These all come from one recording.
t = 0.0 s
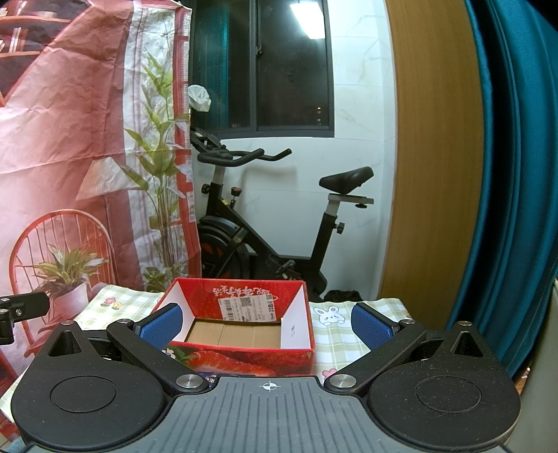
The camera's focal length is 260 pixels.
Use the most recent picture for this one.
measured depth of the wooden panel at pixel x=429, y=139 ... 62.0 centimetres.
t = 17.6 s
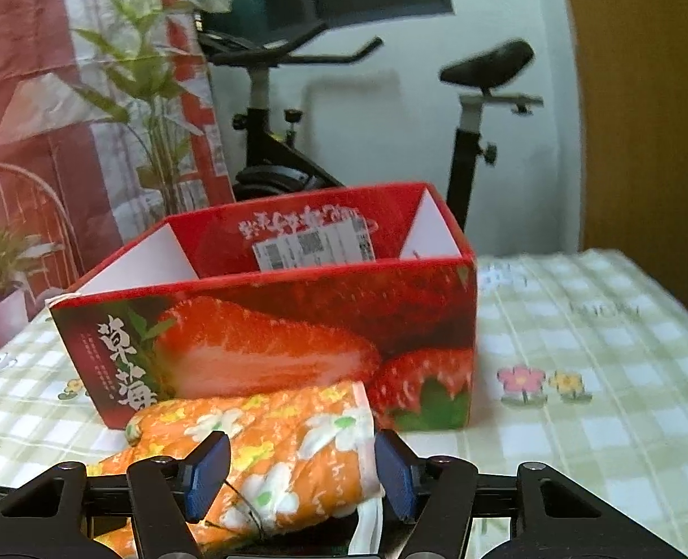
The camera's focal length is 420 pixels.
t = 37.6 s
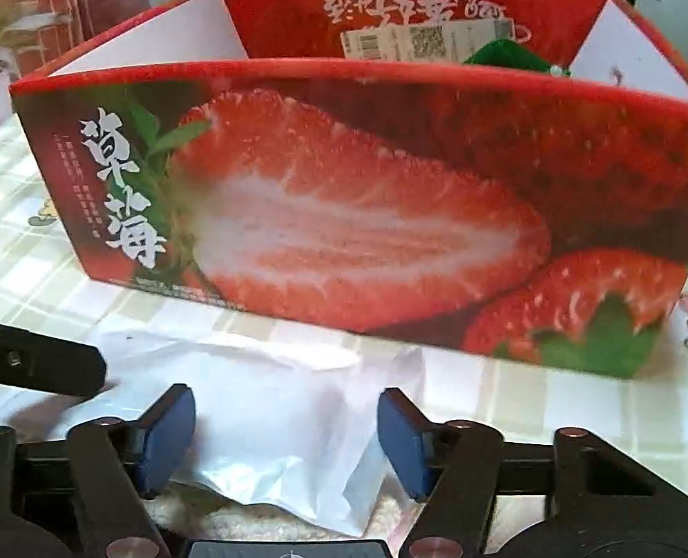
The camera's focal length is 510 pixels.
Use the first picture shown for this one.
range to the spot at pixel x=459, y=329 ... 7.0 centimetres.
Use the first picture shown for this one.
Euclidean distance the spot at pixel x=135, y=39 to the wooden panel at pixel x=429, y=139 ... 110.2 centimetres.
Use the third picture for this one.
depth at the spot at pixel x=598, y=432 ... 19.1 centimetres.
